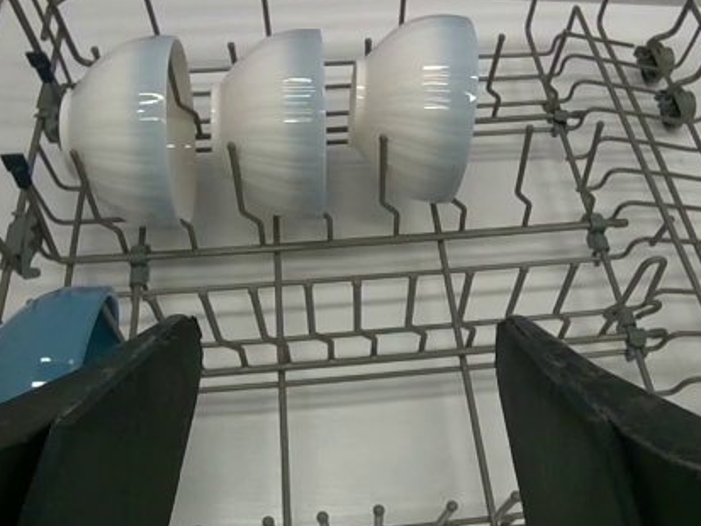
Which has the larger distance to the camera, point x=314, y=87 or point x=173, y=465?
point x=314, y=87
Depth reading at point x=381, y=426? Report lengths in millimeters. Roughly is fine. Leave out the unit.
387
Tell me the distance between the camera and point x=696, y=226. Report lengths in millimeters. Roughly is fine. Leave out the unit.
461
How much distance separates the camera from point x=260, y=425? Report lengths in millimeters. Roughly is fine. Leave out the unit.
389
